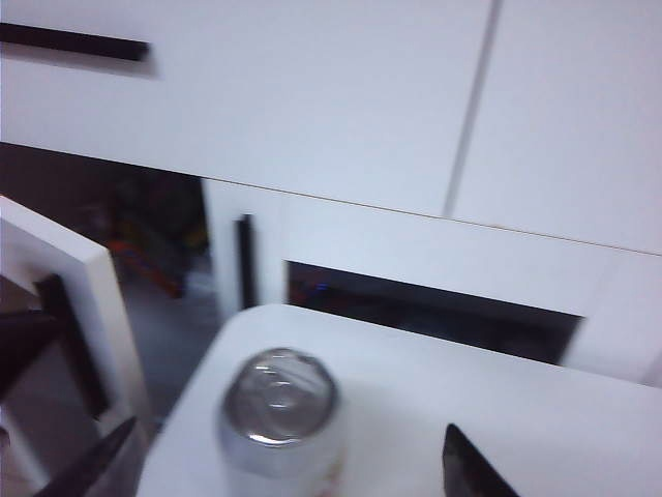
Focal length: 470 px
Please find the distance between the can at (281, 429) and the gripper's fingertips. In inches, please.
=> 4.7 inches away.
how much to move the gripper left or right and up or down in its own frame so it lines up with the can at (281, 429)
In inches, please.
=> Move the gripper 0.7 inches left and 3.7 inches down.
